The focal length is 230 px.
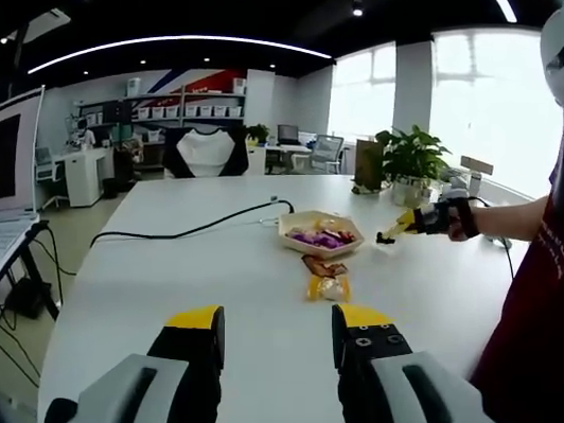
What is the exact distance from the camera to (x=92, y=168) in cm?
230.4

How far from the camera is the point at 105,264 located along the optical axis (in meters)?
0.334

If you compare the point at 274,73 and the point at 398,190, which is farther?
the point at 274,73

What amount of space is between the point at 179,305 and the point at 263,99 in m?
5.151

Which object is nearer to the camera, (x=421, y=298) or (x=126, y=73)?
(x=421, y=298)

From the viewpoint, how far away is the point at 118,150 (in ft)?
9.848

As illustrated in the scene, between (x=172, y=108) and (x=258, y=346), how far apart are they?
5.043 m

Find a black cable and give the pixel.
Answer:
(189,232)

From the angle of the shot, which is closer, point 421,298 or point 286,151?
point 421,298

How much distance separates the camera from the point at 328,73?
384.7 centimetres

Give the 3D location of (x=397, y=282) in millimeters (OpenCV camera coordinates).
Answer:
(227, 141, 382)

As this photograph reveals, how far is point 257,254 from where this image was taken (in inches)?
17.75

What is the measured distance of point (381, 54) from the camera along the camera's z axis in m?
2.564

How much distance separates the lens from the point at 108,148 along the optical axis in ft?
9.314

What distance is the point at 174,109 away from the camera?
13.249 ft

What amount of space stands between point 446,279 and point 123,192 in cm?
393.7

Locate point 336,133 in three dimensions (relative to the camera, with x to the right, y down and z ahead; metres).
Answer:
(1.029, -1.472, 3.920)

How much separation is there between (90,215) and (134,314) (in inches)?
112.29

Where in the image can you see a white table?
[252,275]
